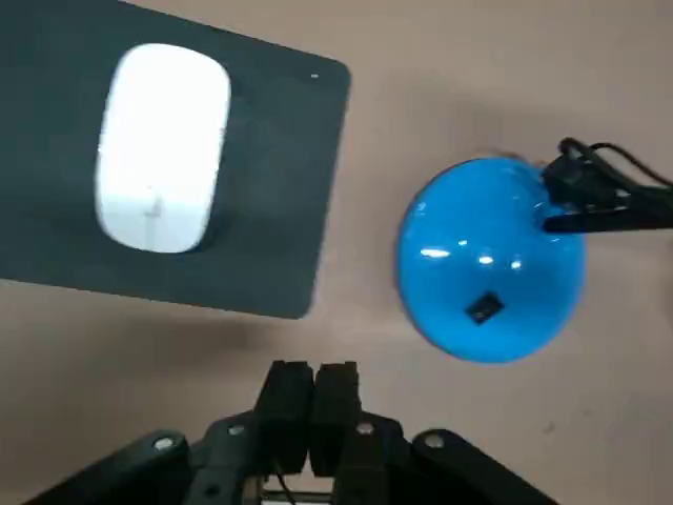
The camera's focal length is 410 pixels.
the mouse measured width	2.4 inches
physical length of the mouse	4.4 inches
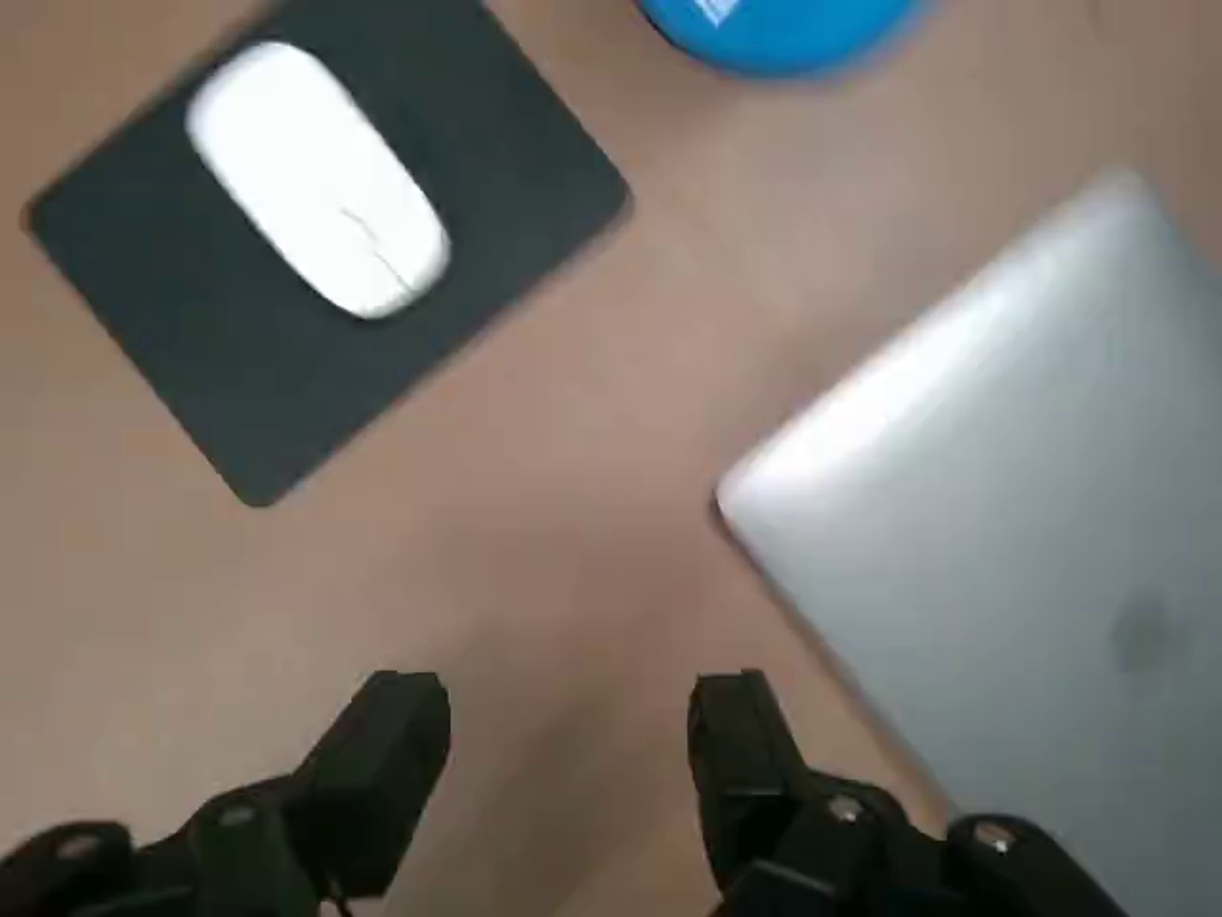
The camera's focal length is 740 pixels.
the white mouse measured width	2.4 inches
physical length of the white mouse	4.5 inches
